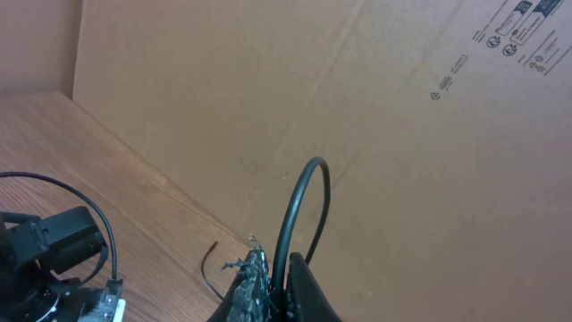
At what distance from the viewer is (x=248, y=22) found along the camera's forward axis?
58.4 centimetres

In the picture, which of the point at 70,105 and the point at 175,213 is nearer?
the point at 175,213

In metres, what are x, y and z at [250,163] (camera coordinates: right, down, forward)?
(-0.076, 0.009, 0.672)

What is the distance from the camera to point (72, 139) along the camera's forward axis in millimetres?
778

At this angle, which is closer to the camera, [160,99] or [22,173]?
[22,173]

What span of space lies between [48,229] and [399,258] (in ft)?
1.857

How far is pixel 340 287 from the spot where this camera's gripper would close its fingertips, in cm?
62.8

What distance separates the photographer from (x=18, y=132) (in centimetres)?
71.7

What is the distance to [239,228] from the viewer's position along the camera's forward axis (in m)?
0.740

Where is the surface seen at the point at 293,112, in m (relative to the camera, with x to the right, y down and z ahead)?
(0.021, -0.096, 0.591)

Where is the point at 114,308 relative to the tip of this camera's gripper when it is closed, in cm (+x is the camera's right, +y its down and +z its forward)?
(-22.5, 16.4, 29.0)

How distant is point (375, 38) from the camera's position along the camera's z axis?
48.7 centimetres

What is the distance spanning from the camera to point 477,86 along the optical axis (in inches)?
17.29

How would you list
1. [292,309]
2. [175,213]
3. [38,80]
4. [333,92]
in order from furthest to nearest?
[38,80]
[175,213]
[333,92]
[292,309]

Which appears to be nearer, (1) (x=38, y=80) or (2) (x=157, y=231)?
(2) (x=157, y=231)

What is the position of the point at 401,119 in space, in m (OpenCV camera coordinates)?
(0.205, -0.069, 0.502)

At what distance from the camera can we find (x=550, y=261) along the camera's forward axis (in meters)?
0.457

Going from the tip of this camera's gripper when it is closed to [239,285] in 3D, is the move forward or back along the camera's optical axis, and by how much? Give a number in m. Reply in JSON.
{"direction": "back", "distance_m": 0.027}

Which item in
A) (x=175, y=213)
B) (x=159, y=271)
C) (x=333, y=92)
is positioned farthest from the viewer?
(x=175, y=213)

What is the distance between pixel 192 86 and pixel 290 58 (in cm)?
26.1

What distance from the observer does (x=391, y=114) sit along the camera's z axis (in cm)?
50.7

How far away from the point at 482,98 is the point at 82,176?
32.99 inches

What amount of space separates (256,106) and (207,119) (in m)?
0.142

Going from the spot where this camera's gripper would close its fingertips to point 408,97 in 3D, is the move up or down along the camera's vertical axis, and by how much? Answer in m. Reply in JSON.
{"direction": "up", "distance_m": 0.140}

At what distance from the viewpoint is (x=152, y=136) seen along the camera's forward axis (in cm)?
79.5

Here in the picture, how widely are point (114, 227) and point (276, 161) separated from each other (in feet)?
1.234

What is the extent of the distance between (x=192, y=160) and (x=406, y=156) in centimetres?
51.2
